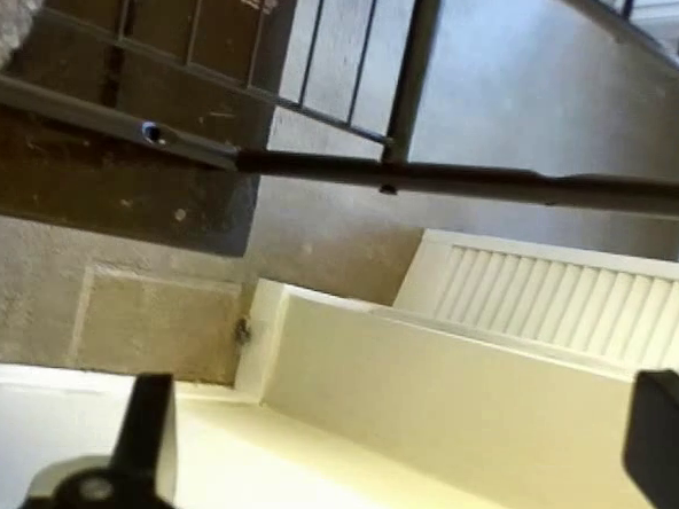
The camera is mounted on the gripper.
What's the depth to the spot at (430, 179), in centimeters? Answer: 40.3
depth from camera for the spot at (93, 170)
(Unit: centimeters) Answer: 45.1
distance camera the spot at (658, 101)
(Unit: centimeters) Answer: 284.8
